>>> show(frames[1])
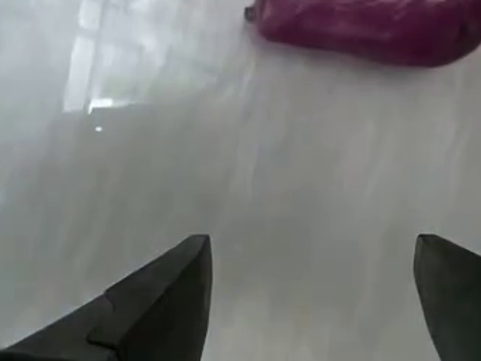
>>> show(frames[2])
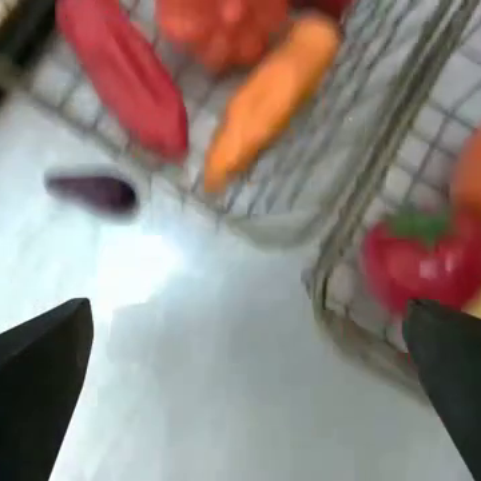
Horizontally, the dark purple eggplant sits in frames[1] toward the right.
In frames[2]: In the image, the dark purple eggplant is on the left.
